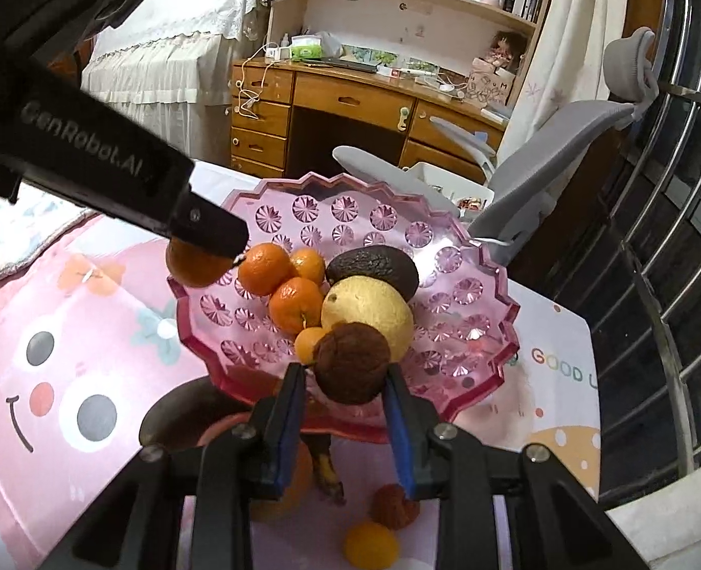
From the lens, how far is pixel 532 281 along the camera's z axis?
88.0 cm

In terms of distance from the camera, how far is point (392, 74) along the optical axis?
116.0 centimetres

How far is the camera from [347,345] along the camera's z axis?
0.356ft

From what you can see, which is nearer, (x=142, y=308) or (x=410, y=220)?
(x=142, y=308)

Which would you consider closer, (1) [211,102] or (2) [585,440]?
(2) [585,440]

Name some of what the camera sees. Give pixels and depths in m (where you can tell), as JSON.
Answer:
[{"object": "orange", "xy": [193, 265], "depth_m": 0.132}, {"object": "pink cartoon-face cloth", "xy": [60, 373]}, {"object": "small yellow-orange fruit", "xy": [371, 544], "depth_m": 0.134}]

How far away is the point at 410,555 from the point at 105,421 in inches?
9.59

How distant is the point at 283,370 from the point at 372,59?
1681mm

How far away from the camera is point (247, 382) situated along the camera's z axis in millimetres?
160

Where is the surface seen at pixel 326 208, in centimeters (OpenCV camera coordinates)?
(-2.6, -8.2, 33.0)

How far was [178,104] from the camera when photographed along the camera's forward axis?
1175 millimetres

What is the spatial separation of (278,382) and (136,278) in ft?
0.690

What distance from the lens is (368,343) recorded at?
110mm

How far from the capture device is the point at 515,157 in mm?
692

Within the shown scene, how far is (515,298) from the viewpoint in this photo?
35.5cm

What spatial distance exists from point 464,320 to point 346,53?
1.680 m

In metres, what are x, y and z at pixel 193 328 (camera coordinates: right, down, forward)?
(-0.093, 0.026, 0.168)

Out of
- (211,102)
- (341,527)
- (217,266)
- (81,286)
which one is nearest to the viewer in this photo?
(217,266)
